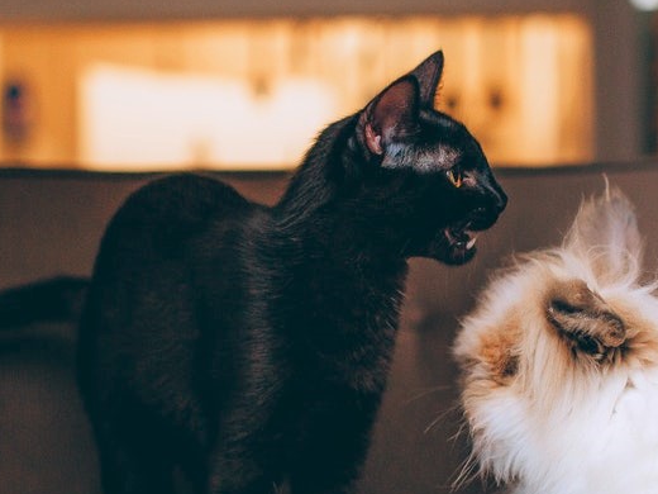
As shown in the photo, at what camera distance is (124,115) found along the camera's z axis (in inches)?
153

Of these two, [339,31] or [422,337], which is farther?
[339,31]

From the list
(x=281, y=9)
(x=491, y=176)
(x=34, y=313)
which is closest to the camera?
(x=491, y=176)

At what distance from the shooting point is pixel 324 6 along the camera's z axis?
3.61m

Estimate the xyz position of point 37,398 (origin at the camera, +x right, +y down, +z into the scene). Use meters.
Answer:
(-0.33, 0.18, 1.44)

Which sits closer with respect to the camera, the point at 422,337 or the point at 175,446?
the point at 175,446

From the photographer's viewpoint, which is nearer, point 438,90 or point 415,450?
point 438,90

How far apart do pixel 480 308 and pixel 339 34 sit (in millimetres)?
2527

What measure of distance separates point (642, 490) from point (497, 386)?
0.17 meters

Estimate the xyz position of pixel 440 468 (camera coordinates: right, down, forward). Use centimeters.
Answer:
(13, 25, 136)

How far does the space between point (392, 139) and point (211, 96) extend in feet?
9.40

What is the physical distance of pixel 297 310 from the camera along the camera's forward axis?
1.06m

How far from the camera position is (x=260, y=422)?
3.47 feet

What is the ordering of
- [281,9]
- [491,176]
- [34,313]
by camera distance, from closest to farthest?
[491,176]
[34,313]
[281,9]

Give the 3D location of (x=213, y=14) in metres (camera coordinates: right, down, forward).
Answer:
(-0.33, -0.66, 3.66)

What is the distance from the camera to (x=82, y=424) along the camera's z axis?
4.68ft

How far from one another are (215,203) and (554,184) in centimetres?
45

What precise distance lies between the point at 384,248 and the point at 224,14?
8.87 feet

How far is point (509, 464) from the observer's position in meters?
1.17

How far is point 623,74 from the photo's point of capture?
318cm

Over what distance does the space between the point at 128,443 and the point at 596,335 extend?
18.2 inches

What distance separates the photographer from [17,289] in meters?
1.34

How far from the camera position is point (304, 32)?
3.74m
